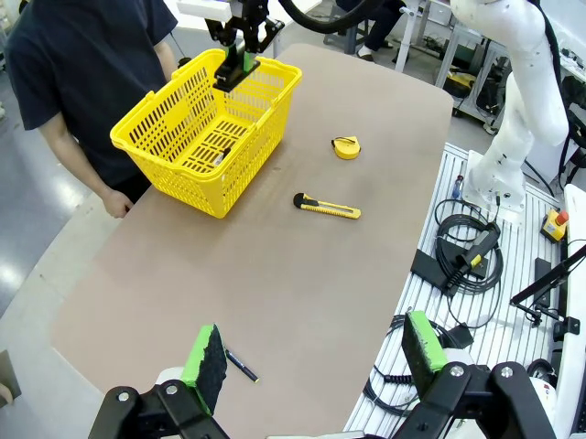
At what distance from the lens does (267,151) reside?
725 mm

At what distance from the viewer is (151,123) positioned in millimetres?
630

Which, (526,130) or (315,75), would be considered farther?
(315,75)

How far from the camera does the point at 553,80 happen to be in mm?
498

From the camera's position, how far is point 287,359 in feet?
1.775

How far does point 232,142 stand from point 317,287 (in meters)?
0.413

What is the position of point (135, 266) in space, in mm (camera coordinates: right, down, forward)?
(-316, 89, 620)

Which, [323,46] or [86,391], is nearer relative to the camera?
[86,391]

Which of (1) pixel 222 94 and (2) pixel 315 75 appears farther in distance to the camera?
(2) pixel 315 75

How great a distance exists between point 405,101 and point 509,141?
1.108 ft

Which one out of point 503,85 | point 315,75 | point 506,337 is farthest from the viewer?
point 503,85

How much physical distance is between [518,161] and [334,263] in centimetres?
61.9

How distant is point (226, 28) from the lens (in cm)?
44.2

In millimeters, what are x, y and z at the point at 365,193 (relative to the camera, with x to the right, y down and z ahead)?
(166, -66, 730)

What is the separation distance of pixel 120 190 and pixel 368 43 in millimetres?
2445

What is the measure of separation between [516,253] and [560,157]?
1.430 metres

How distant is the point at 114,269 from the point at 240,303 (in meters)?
0.276

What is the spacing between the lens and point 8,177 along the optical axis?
1.849m

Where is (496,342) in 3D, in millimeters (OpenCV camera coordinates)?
(515, 300, 684)

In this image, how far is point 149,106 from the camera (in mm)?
604

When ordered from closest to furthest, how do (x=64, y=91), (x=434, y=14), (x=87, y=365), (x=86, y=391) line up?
(x=87, y=365)
(x=64, y=91)
(x=86, y=391)
(x=434, y=14)

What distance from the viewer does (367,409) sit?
2.009 feet

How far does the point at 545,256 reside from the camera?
81.0 cm
